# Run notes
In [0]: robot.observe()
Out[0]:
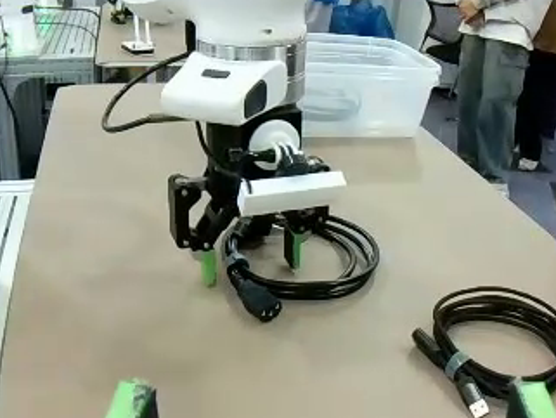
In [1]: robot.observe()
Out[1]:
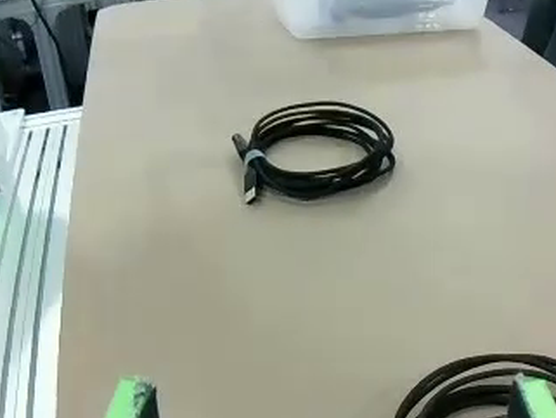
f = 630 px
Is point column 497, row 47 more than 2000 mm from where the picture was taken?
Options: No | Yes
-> No
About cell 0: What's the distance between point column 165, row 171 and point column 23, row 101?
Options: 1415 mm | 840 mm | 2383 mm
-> 1415 mm
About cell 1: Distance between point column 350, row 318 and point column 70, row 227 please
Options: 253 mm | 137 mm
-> 253 mm
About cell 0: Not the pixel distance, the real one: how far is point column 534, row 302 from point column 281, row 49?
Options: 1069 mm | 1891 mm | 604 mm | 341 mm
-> 341 mm
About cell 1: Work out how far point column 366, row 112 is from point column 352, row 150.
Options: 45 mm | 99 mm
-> 45 mm
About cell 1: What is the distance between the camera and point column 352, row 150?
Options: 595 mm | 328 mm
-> 595 mm
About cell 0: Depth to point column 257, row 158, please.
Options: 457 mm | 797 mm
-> 457 mm
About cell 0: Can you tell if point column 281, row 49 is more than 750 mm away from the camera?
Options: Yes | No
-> No
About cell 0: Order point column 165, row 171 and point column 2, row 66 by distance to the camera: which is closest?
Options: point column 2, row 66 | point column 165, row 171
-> point column 165, row 171
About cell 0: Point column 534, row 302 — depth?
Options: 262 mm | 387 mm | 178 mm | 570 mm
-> 570 mm
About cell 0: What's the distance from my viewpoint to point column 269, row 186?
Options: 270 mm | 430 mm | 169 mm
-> 430 mm
